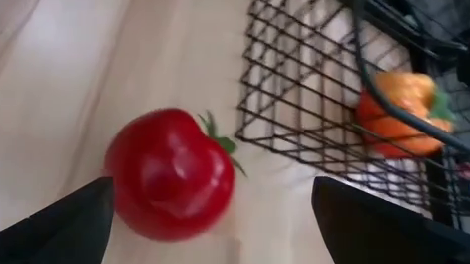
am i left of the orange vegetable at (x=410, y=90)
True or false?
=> True
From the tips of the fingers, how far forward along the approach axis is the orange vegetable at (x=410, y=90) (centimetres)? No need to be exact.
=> 18
